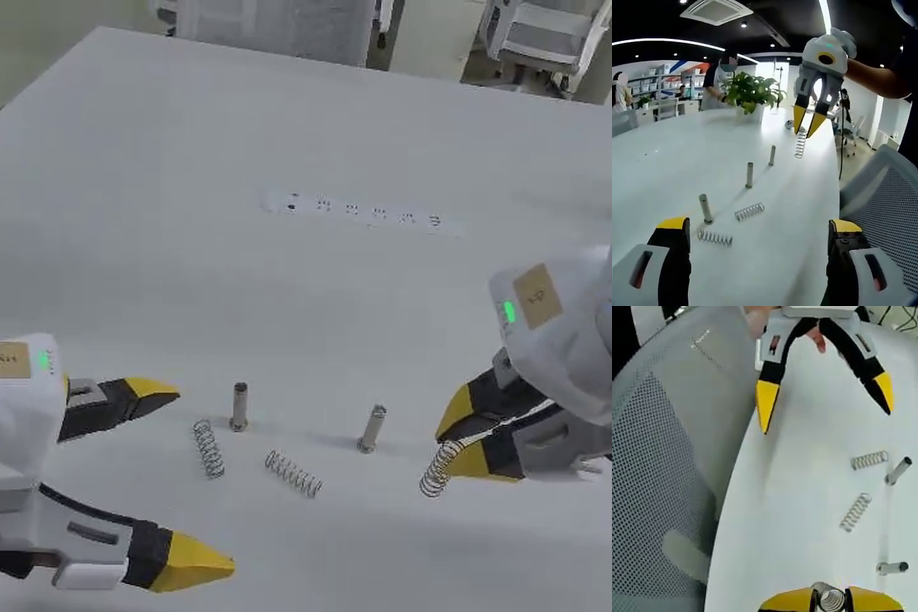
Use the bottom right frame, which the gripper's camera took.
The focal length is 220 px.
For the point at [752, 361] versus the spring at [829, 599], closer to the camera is the spring at [829, 599].
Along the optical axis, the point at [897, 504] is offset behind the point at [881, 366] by 4.2 cm.
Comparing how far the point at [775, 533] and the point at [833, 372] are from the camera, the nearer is the point at [775, 533].
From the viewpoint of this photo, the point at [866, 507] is 25.0 cm away.
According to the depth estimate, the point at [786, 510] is 26.3 cm from the camera.
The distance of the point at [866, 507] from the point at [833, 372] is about 25.5 cm.
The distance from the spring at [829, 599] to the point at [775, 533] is 15.1 cm.
